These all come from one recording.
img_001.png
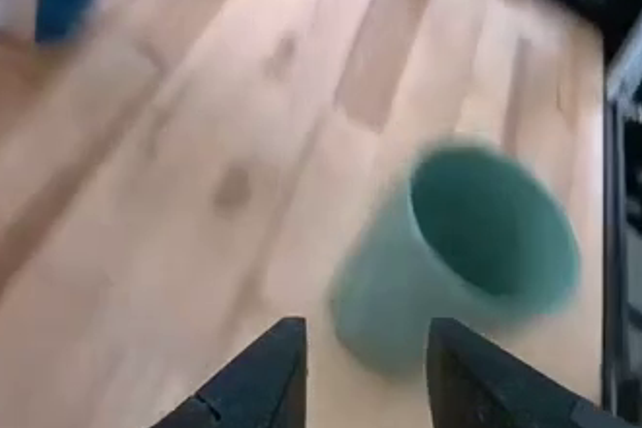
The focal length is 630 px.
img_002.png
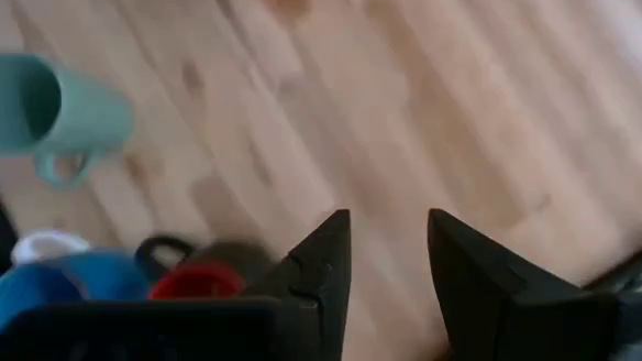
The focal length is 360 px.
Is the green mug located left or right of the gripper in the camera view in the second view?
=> left
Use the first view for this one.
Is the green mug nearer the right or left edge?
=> right
